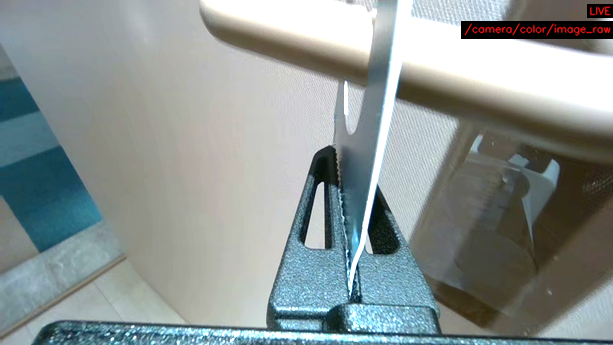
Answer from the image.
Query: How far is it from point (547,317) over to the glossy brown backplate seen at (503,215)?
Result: Best guess: 61mm.
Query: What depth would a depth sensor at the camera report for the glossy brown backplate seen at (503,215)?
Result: It's 141mm away.
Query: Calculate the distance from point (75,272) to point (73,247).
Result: 121mm or so.
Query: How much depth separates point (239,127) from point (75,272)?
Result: Looks like 827mm.
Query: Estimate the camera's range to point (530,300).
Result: 154mm from the camera.
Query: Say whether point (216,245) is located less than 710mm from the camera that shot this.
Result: Yes
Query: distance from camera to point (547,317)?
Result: Point (547,317) sits about 153mm away.
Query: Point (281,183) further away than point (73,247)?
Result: No
